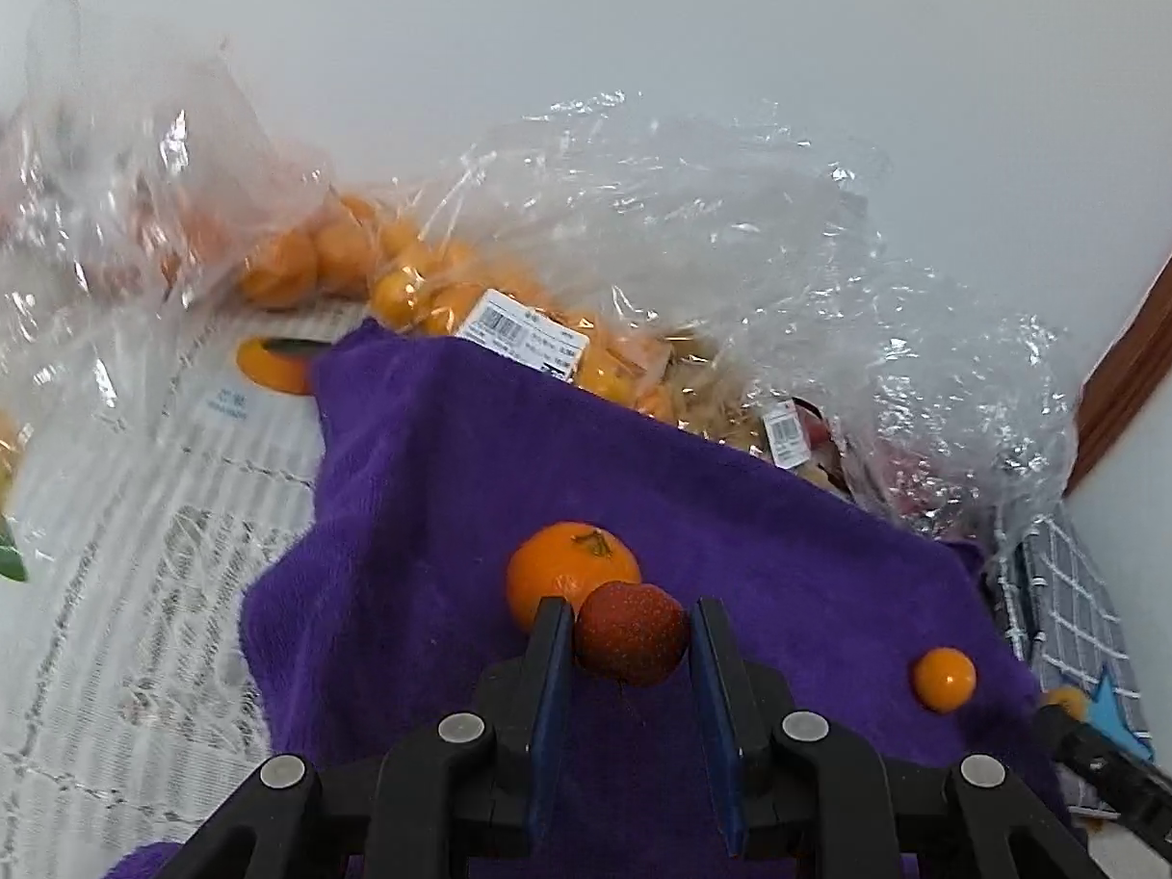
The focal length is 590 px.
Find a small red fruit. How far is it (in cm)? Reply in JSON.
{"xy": [631, 628], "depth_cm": 11.4}
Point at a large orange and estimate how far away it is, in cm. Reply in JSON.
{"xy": [567, 558], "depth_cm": 17.3}
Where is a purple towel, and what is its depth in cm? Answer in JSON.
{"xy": [375, 628], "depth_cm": 14.3}
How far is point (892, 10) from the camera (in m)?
0.28
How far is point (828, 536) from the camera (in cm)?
29.9
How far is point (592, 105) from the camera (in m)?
0.27
